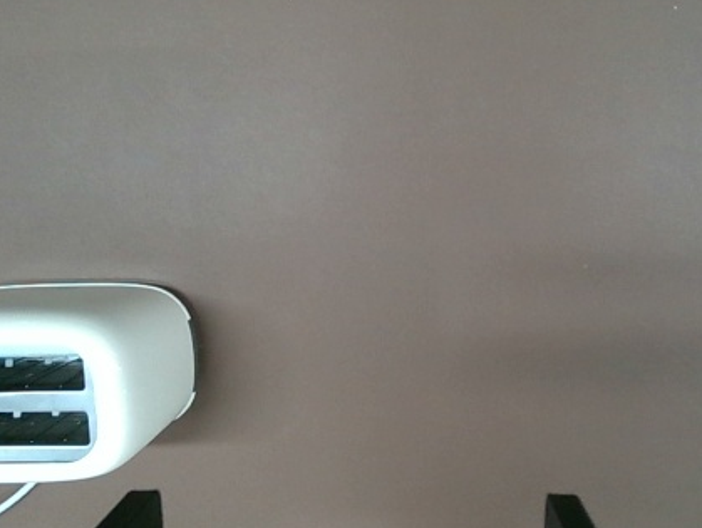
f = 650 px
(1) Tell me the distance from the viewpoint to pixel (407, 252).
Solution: 61.0 cm
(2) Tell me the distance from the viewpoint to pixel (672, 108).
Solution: 57.8 cm
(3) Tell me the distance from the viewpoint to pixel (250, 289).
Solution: 62.5 cm
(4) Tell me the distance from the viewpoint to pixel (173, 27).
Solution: 60.8 cm
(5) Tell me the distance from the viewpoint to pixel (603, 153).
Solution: 58.7 cm
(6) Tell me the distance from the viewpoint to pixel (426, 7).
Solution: 58.8 cm
